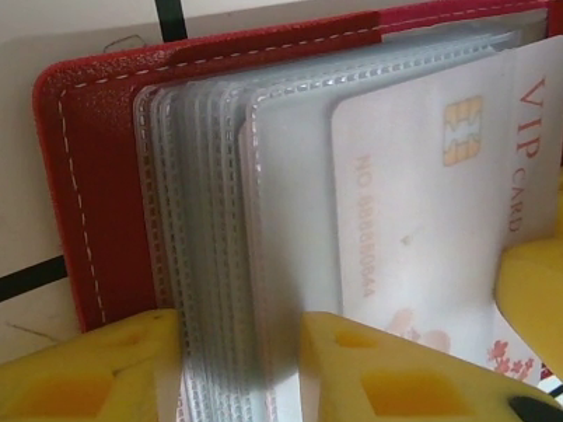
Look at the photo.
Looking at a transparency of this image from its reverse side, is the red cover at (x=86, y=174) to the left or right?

right

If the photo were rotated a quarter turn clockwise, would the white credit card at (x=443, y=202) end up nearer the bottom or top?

bottom

